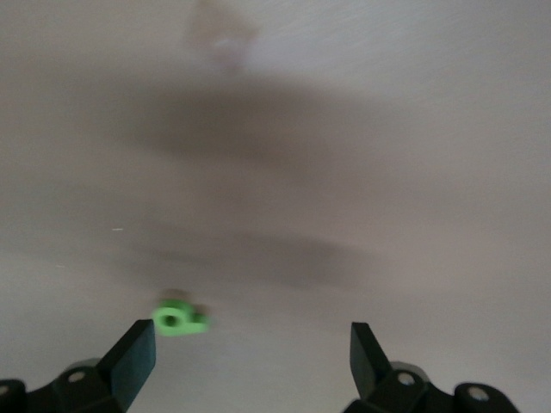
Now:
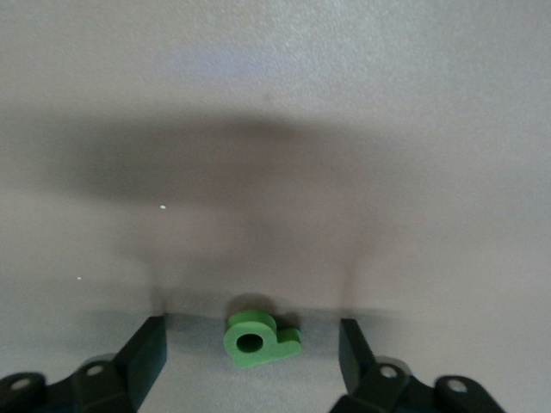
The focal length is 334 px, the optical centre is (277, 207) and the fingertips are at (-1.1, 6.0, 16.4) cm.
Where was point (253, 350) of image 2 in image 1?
[173, 325]
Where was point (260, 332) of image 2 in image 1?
[177, 315]
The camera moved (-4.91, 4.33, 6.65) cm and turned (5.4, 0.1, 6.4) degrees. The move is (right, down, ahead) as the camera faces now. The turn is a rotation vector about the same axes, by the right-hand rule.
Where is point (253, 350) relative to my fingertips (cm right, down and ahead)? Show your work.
In image 1: (173, 325)
Lens distortion: small
With the camera's turn undone = (173, 325) rotated by (-5.4, -0.1, -6.4) degrees = (184, 373)
Shift in x = 184 − 253 = -69 px
Pixels from centre = 184 − 277 = -93 px
Depth = (focal length × move right − pixels from centre × move ahead) ÷ shift = (334 × (-4.91) − (-93) × 6.65) ÷ (-69) = (-1639.94 − (-618.45)) ÷ (-69) = -1021.49 ÷ (-69) = 14.8 cm
Right of the camera = (x − centre x) × depth ÷ focal length = (253 − 277) × 14.8 ÷ 334 = -1.1 cm
Down from the camera = (y − centre y) × depth ÷ focal length = (350 − 207) × 14.8 ÷ 334 = 6.3 cm
From the fingertips = (right, down, depth) − fingertips = (-1.1, 6.3, 14.8) − (-1.1, 6.0, 16.4) = (0.0, 0.3, -1.6) cm
Between the fingers? yes
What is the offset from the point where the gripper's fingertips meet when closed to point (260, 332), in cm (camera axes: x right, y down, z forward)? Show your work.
In image 1: (177, 315)
Lens distortion: small
With the camera's turn undone = (177, 315) rotated by (-5.4, -0.1, -6.4) degrees = (188, 362)
Shift in x = 188 − 260 = -72 px
Pixels from centre = 188 − 277 = -89 px
Depth = (focal length × move right − pixels from centre × move ahead) ÷ shift = (334 × (-4.91) − (-89) × 6.65) ÷ (-72) = (-1639.94 − (-591.85)) ÷ (-72) = -1048.09 ÷ (-72) = 14.6 cm
Right of the camera = (x − centre x) × depth ÷ focal length = (260 − 277) × 14.6 ÷ 334 = -0.7 cm
Down from the camera = (y − centre y) × depth ÷ focal length = (332 − 207) × 14.6 ÷ 334 = 5.5 cm
From the fingertips = (right, down, depth) − fingertips = (-0.7, 5.5, 14.6) − (-1.1, 6.0, 16.4) = (0.4, -0.5, -1.8) cm
Between the fingers? yes
